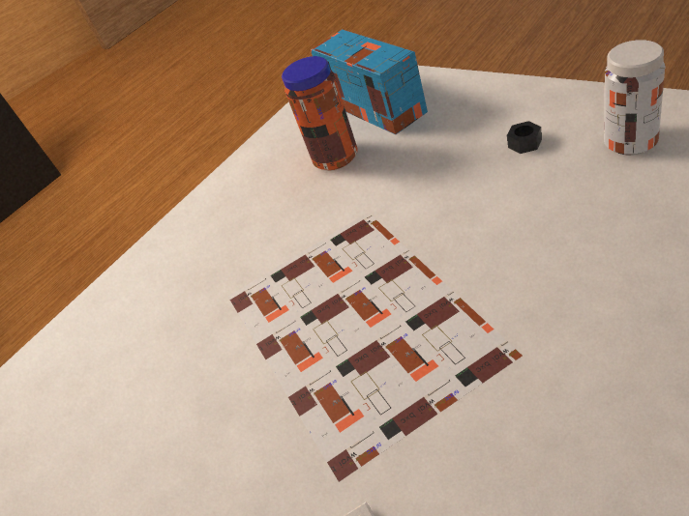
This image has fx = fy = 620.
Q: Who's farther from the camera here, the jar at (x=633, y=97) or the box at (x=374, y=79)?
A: box
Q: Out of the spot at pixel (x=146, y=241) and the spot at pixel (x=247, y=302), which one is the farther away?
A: spot at pixel (x=146, y=241)
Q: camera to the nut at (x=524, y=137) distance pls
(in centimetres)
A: 79.0
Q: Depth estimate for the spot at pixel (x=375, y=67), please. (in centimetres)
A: 86.0
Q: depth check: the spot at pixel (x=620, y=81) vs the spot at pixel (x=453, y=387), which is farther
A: spot at pixel (x=620, y=81)
